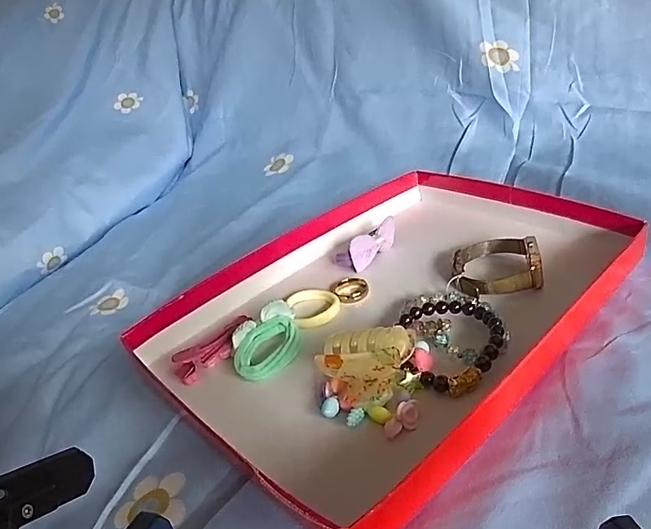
Taking depth into account, what's the distance between the spot at 640,349 and the spot at 356,138? Answer in a sentence. -> I get 48.4 cm.
Need depth of the spot at 193,418 from the camera. Answer in a sentence. -> It's about 21.7 cm away.
What's the spatial distance between the spot at 193,418 and the spot at 565,322? Tell me briefly. -> Around 18.0 cm.
